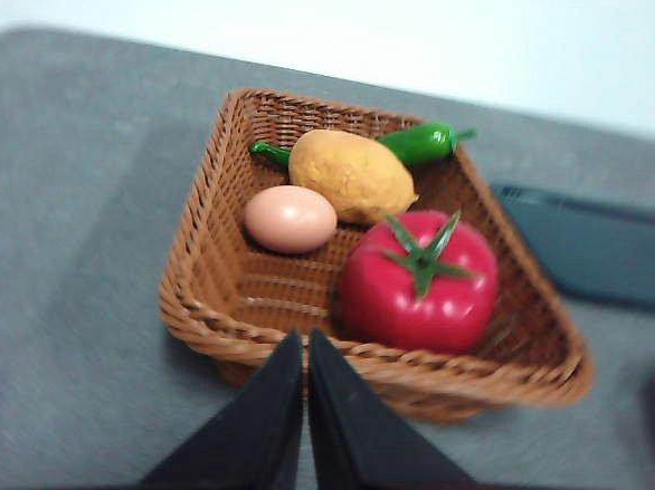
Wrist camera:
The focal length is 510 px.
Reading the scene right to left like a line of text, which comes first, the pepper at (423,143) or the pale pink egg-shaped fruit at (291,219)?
the pepper
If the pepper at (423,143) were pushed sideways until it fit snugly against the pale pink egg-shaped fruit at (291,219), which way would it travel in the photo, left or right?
left
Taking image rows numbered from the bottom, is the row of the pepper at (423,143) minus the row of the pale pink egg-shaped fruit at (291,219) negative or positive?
positive
